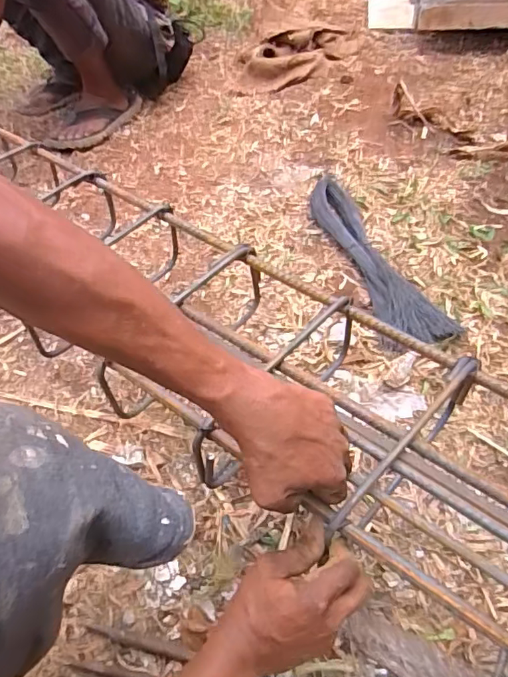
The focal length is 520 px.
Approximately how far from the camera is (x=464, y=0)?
1.341 metres

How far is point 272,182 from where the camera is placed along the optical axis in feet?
3.521

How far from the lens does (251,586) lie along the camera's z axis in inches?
15.18

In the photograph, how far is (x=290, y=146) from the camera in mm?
1124

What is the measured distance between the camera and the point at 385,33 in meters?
1.558

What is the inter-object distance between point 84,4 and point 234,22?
73.8cm

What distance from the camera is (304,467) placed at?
36.3 cm

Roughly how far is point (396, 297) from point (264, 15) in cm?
102.5

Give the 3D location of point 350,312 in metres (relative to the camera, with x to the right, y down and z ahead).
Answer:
(0.106, -0.027, 0.560)

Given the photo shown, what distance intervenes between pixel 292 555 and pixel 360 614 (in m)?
0.196

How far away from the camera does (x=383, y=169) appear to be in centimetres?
102.9

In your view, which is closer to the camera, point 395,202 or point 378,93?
point 395,202

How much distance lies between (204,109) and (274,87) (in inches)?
6.99

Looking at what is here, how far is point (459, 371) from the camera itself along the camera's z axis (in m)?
0.485

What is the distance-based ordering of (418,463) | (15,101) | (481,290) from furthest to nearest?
(15,101)
(481,290)
(418,463)

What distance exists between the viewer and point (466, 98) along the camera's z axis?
113.1 cm

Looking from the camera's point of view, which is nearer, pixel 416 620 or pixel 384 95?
pixel 416 620

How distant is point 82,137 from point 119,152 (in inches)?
3.68

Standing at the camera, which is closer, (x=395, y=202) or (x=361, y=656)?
(x=361, y=656)

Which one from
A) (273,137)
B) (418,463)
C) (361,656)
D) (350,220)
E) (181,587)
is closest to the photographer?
(418,463)

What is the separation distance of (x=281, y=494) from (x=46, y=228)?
0.230 meters

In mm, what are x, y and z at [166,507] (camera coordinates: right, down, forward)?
(-47, 91, 276)

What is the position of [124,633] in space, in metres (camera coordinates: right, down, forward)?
(-0.138, 0.317, 0.544)
